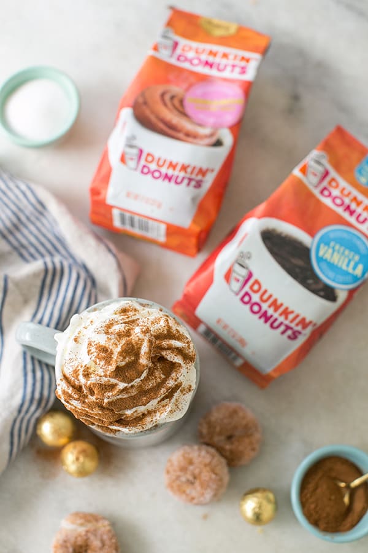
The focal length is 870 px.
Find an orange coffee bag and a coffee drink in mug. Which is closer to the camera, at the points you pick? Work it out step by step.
Orange coffee bag: pixel (178, 133), depth: about 73.0 cm
Coffee drink in mug: pixel (123, 369), depth: about 59.1 cm
Comparison: 59.1 < 73.0
Answer: coffee drink in mug
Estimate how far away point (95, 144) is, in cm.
80.2
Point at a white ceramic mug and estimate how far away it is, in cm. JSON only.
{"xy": [47, 354], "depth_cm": 66.7}
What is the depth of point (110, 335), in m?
0.595
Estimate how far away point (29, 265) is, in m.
0.748
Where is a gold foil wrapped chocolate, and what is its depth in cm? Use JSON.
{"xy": [80, 458], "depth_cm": 70.6}
